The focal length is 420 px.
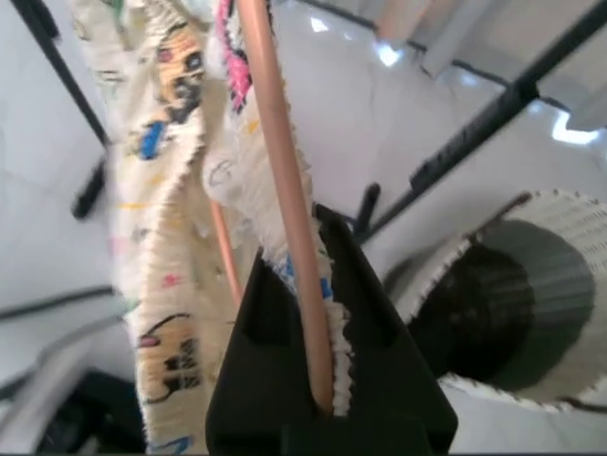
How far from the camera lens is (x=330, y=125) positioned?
1.268 metres

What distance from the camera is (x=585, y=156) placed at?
1380 millimetres

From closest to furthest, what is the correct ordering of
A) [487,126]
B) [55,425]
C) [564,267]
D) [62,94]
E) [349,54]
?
[487,126] < [55,425] < [564,267] < [62,94] < [349,54]

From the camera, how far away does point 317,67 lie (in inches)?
51.81

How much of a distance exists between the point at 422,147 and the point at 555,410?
820mm

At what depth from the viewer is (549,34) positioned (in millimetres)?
1195

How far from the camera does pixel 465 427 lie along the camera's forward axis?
1090 millimetres

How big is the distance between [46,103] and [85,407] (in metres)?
0.862

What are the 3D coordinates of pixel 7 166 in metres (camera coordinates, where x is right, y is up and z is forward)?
(-0.805, 0.168, 1.058)

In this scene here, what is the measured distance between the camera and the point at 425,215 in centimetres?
124.2

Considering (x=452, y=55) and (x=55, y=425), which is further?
(x=452, y=55)

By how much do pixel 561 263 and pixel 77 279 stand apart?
1154mm

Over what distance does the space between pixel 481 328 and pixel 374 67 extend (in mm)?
842

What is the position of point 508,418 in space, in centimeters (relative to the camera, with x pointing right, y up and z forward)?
(52.8, -49.1, 111.2)

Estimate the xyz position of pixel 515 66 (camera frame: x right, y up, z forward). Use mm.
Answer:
(645, 496, 1324)

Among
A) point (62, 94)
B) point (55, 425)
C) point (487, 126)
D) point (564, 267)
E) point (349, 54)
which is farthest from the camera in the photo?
point (349, 54)

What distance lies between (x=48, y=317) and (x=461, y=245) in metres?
0.951

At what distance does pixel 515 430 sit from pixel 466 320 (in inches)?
11.79

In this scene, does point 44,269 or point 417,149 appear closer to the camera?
point 44,269

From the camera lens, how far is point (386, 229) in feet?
3.974

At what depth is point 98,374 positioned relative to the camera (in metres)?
0.744

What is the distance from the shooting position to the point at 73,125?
112.5 centimetres
